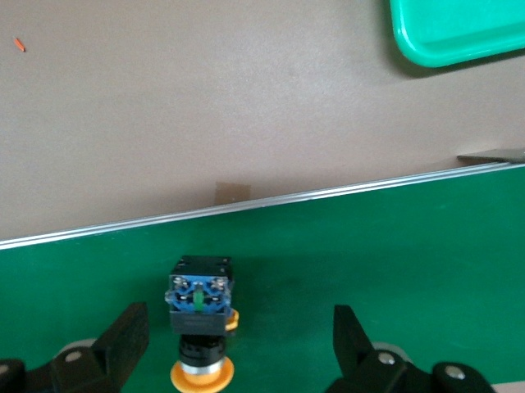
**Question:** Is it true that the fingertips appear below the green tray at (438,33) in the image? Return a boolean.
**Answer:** true

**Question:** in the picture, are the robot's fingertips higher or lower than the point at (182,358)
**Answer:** higher

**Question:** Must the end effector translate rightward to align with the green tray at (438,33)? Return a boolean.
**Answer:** true

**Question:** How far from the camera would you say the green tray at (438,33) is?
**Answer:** 240 millimeters

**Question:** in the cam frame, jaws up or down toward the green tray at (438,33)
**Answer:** up

